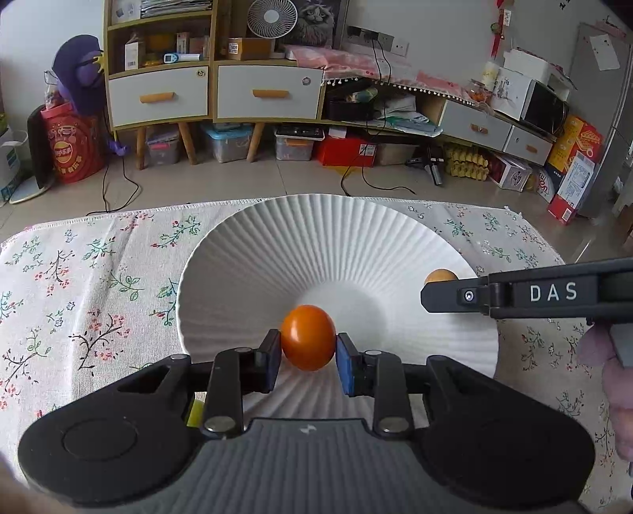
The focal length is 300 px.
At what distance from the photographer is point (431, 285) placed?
155 millimetres

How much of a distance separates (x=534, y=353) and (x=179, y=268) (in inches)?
12.87

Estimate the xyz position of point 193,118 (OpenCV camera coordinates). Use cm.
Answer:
(-39.3, -52.5, 86.5)

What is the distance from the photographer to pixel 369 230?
24.5 centimetres

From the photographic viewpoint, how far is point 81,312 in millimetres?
179

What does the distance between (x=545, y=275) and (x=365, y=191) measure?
0.993 metres

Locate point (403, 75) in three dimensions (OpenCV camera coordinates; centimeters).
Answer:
(36.8, -74.8, 90.7)

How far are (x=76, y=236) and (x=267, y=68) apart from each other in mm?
845

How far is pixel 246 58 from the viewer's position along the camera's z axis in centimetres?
76.1

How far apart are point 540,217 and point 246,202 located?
5.436ft

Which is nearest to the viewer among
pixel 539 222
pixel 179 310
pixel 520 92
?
pixel 179 310

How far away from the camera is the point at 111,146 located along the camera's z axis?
0.886 metres

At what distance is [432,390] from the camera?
82 mm

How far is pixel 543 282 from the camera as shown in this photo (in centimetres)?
7.6

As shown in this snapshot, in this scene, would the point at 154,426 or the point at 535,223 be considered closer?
the point at 154,426

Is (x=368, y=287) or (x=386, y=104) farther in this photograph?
(x=386, y=104)

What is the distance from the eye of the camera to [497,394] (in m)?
0.063
